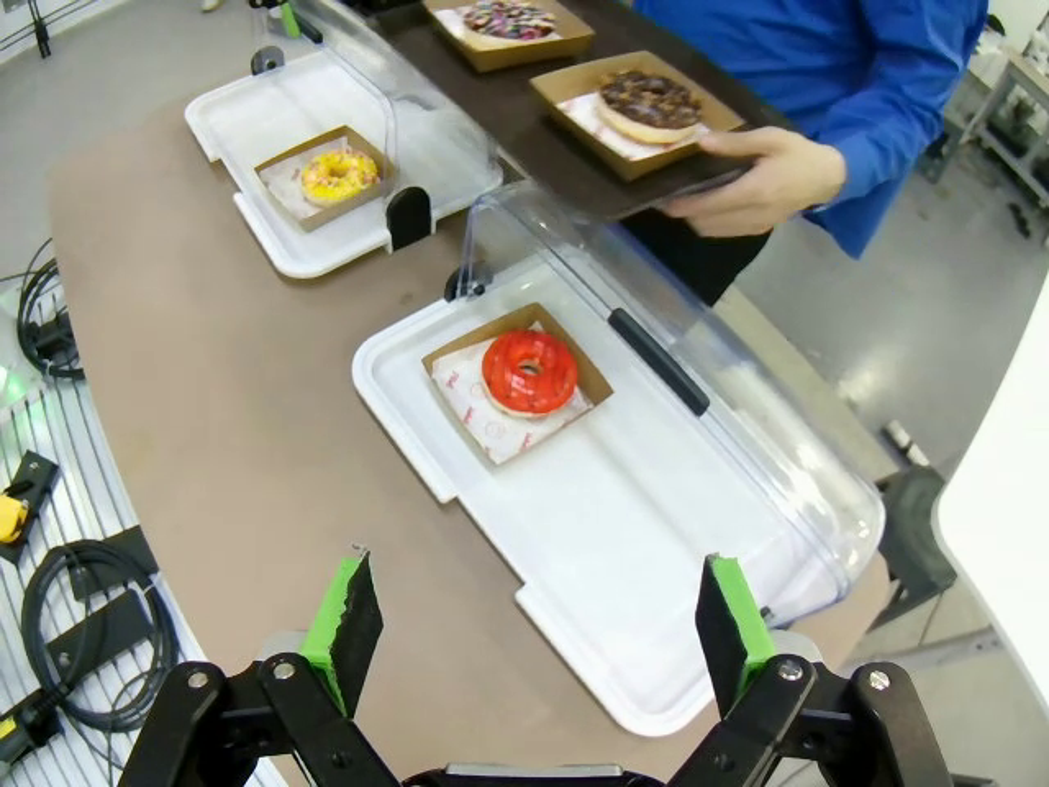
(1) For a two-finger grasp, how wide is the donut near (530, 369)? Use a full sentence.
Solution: Width-wise, the donut near (530, 369) comes in at 0.092 metres.
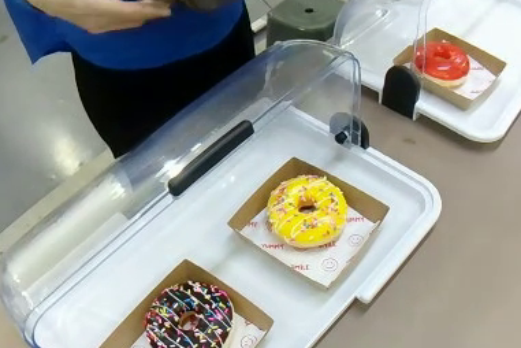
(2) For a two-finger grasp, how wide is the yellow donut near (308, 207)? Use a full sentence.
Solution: Width-wise, the yellow donut near (308, 207) comes in at 0.090 metres.
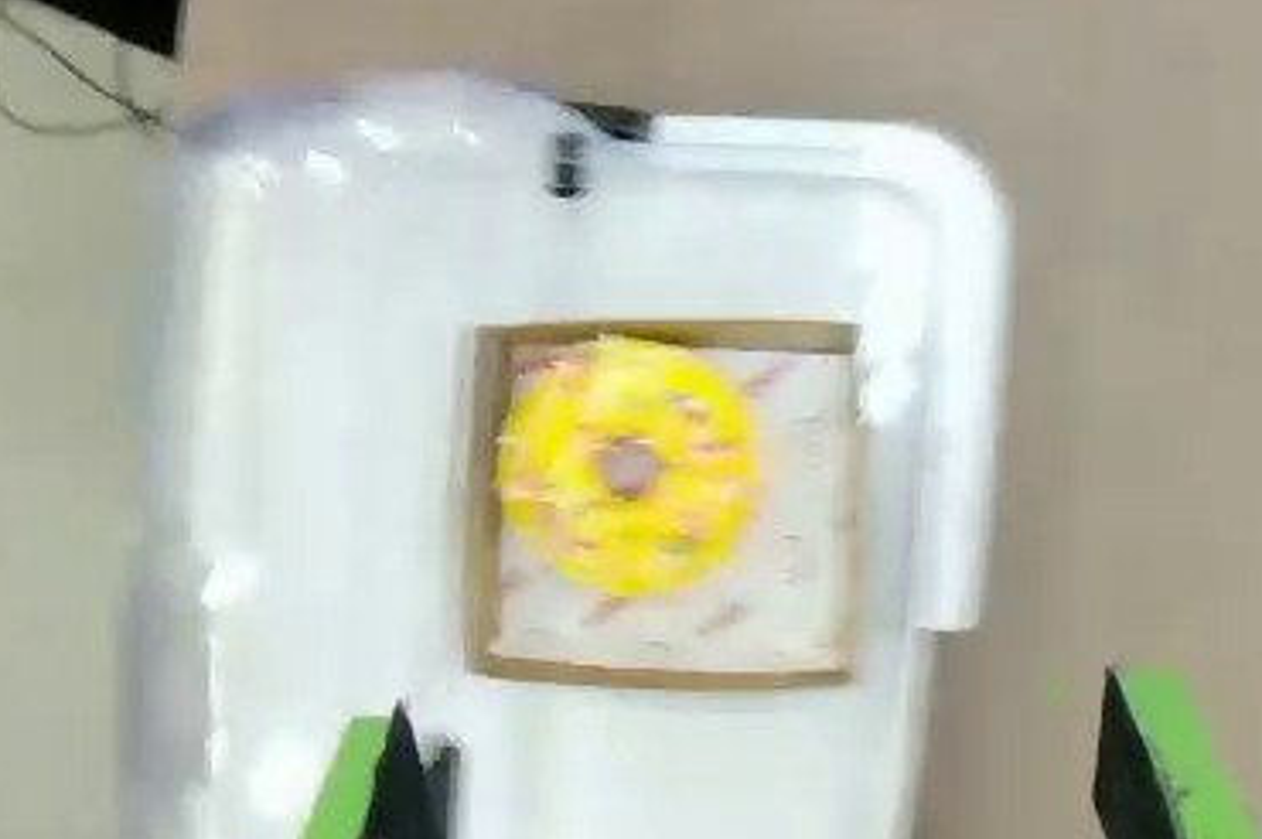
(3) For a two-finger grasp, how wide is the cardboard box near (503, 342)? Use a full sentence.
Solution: Width-wise, the cardboard box near (503, 342) comes in at 0.143 metres.
